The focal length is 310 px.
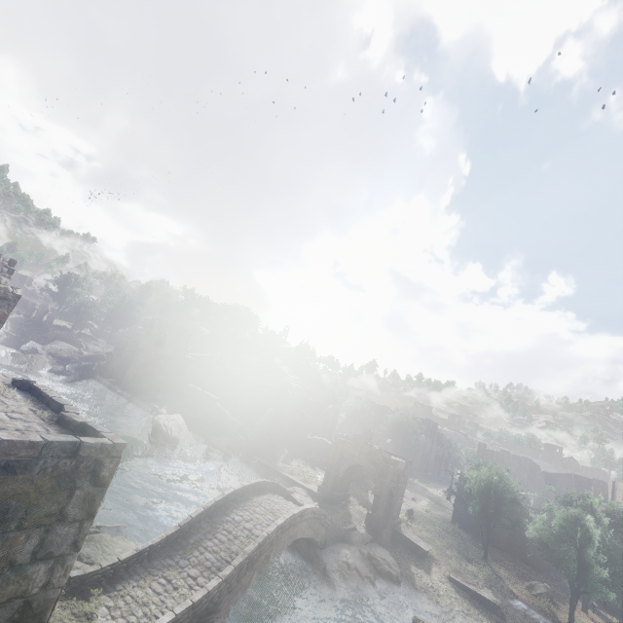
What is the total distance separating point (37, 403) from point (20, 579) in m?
4.25

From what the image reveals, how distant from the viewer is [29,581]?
5691 millimetres

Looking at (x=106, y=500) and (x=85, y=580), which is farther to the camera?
(x=106, y=500)

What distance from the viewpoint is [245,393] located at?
54500 millimetres

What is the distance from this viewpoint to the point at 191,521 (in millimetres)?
16203

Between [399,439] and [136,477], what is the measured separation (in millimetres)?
57165

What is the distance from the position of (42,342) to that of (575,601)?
3080 inches

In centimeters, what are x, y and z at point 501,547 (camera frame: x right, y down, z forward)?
(2205, 2735, 3609)

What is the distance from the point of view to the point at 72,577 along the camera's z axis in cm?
1181

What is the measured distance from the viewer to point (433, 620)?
20672mm

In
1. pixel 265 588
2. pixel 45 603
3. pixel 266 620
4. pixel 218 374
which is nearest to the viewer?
pixel 45 603

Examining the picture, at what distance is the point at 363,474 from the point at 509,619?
22238mm

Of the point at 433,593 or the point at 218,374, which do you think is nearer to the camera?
the point at 433,593

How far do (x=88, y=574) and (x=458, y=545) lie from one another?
33.0 metres

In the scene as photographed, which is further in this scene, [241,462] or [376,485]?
[241,462]

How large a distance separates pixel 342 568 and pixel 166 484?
1644 cm

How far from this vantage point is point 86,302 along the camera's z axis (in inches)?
3007

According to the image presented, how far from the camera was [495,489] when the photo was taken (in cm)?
3116

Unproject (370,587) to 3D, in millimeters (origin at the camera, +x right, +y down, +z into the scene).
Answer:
(3935, 18439, 20812)

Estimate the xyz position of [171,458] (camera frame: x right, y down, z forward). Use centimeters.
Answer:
(-1474, 1556, 3288)

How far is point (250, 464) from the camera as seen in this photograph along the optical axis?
35500 millimetres

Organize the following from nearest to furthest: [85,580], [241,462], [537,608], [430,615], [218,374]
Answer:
[85,580] < [430,615] < [537,608] < [241,462] < [218,374]

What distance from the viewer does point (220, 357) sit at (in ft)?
210
